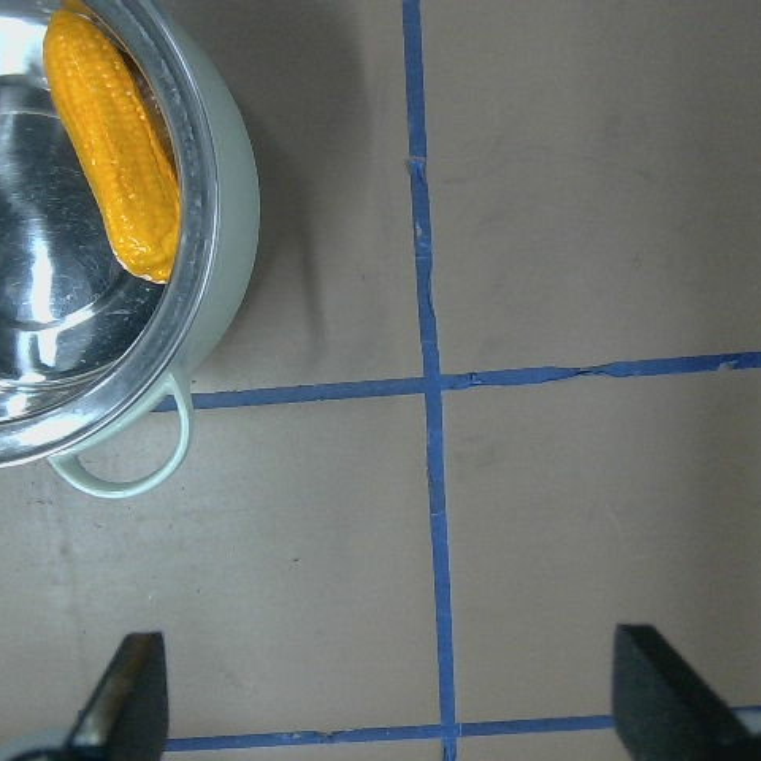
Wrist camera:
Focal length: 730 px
Input: The corn sideways from the fingers: how far?
A: left by 0.116 m
B: right by 0.116 m
Output: A: left by 0.116 m
Input: Where does the corn lie vertically with respect to the gripper's line of approach, according to the wrist camera?
A: up by 0.163 m
B: down by 0.163 m
Output: A: up by 0.163 m
Input: Looking at this photo, what's the depth of the corn?
A: 0.183 m
B: 0.339 m
Output: B: 0.339 m
